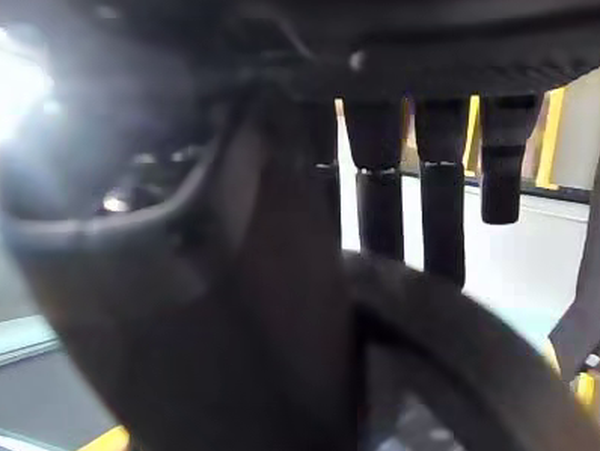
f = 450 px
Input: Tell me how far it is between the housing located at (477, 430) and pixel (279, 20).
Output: 68 mm.
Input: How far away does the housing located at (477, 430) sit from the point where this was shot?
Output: 73 mm.
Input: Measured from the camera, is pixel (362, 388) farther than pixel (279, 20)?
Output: Yes.
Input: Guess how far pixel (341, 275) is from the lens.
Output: 70 mm.
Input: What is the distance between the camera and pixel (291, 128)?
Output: 61 mm.
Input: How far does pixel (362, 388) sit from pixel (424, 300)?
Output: 17 mm.
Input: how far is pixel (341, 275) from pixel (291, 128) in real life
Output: 24 mm.
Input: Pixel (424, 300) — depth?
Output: 77 mm.
